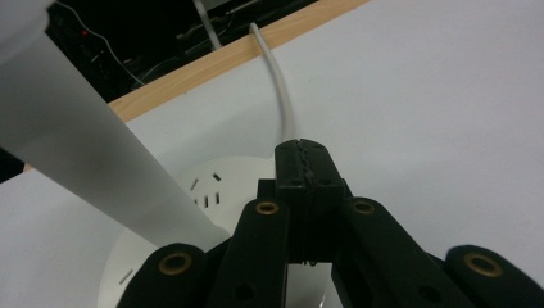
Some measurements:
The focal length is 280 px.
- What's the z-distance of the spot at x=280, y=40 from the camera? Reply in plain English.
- The estimated depth of the spot at x=280, y=40 from the camera is 337 mm.
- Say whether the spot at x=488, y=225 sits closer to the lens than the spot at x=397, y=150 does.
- Yes
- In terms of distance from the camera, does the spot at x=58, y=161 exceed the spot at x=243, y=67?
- No
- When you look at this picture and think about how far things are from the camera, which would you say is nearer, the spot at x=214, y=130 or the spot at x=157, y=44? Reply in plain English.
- Between the spot at x=214, y=130 and the spot at x=157, y=44, the lens is nearest to the spot at x=214, y=130.
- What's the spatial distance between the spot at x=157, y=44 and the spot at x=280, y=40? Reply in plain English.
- Taking depth into account, the spot at x=157, y=44 and the spot at x=280, y=40 are 1672 mm apart.
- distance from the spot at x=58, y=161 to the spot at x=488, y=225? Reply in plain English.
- Between the spot at x=58, y=161 and the spot at x=488, y=225, the distance is 173 mm.
